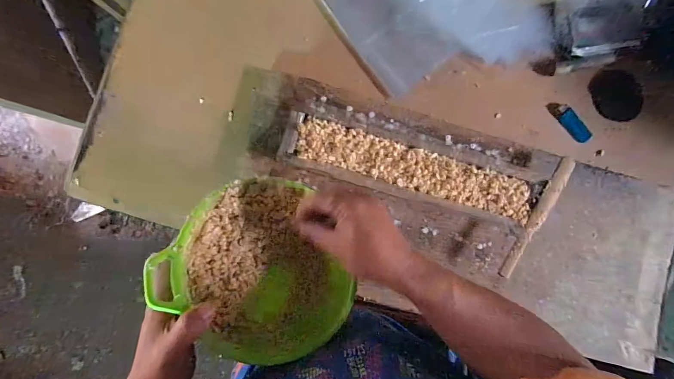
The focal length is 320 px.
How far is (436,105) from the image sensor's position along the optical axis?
22.88 inches

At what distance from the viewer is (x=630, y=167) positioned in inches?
23.12

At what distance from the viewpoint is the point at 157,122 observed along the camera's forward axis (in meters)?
0.578

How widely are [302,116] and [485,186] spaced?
306mm

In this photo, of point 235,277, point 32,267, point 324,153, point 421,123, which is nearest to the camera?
point 235,277

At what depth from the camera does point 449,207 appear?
504mm

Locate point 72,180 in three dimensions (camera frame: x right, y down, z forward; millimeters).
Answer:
(-415, -14, 509)

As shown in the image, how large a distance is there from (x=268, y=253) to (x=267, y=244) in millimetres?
13

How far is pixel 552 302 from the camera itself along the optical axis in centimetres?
54.5

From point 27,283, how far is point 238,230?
4.970ft

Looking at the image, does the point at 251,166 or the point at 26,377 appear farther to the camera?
the point at 26,377

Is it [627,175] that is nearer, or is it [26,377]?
[627,175]

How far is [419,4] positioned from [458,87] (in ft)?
0.521

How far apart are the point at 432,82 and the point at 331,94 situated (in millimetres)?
188

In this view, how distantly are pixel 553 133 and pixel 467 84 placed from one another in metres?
0.189

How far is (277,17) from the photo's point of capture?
2.057ft

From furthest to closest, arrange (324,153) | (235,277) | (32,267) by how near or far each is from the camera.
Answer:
(32,267) → (324,153) → (235,277)

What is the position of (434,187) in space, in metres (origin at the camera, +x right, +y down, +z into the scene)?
(0.150, -0.004, 0.499)

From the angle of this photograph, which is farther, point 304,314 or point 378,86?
point 378,86

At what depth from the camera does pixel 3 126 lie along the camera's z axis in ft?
4.735

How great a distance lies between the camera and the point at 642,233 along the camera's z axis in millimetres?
573

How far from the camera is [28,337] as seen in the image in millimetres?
1360

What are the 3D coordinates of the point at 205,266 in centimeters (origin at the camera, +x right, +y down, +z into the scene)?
(-16.2, 9.5, 40.1)
